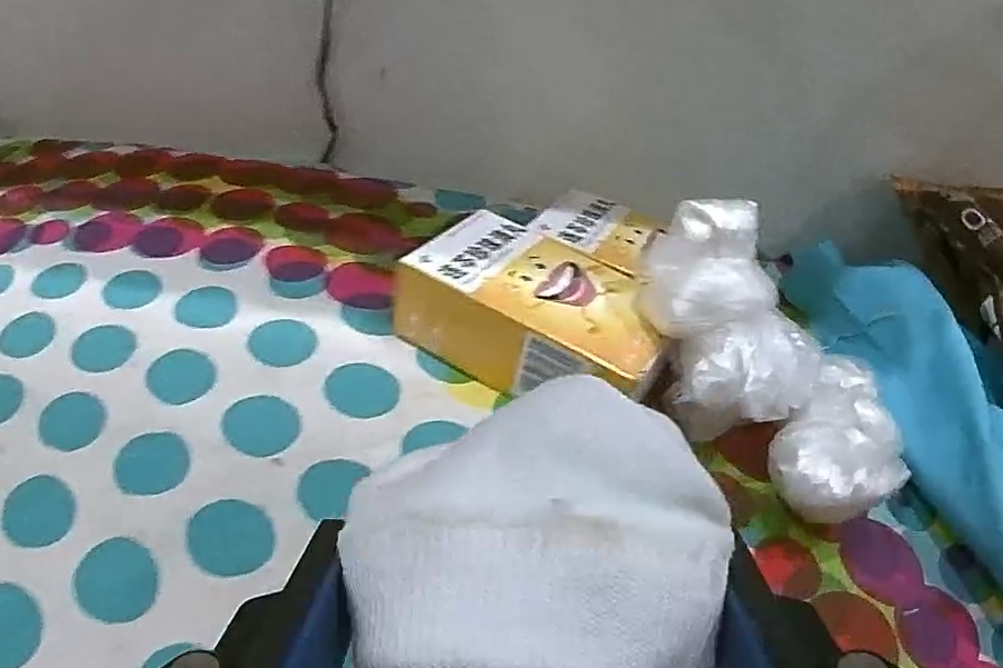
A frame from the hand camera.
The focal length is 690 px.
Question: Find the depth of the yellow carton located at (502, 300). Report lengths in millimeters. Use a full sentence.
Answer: From the lens, the yellow carton located at (502, 300) is about 209 mm away.

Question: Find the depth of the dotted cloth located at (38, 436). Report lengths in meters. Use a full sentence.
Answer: In this image, the depth of the dotted cloth located at (38, 436) is roughly 0.166 m.

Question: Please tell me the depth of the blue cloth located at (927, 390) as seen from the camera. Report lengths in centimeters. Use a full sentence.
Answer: The blue cloth located at (927, 390) is at a depth of 22.6 cm.

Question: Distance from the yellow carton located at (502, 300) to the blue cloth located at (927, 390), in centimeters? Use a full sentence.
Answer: The actual distance between the blue cloth located at (927, 390) and the yellow carton located at (502, 300) is close to 16.2 cm.

